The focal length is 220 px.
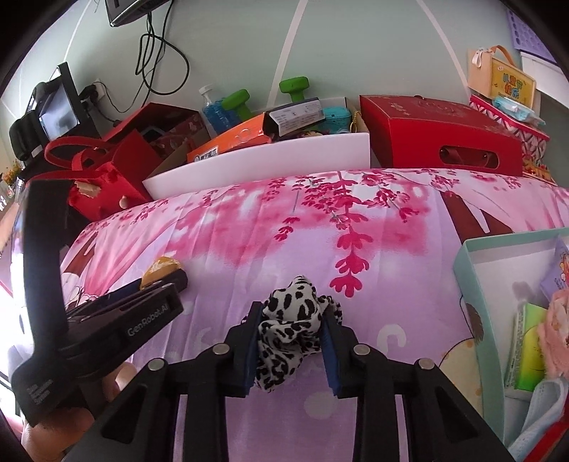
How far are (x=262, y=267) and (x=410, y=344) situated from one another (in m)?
0.13

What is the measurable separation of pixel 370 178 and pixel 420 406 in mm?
238

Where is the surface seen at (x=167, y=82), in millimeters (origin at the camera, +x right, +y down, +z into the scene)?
(-352, -493, 421)

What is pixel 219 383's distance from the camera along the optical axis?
0.06 meters

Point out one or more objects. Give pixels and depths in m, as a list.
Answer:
- open teal box (473, 284): 0.105 m
- bedspread (356, 220): 0.196 m
- red box (437, 135): 0.258 m
- yellow puff (160, 268): 0.186 m

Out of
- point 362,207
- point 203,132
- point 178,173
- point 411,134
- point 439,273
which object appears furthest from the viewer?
point 203,132

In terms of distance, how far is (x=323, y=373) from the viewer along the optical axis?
0.390 ft

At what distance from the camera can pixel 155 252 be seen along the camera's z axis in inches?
9.24

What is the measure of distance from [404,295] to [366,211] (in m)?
0.09

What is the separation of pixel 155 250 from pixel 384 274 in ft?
0.83

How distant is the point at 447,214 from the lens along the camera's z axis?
0.17m

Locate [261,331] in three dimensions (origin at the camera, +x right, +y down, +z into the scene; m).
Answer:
(-0.013, 0.038, 0.098)

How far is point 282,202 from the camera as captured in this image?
23.9cm

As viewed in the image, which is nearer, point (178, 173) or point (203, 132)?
point (178, 173)

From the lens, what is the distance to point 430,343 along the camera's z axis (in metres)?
0.11

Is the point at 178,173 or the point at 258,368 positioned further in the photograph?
the point at 178,173

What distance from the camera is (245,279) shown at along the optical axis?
18.1cm

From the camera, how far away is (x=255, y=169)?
30.1 centimetres
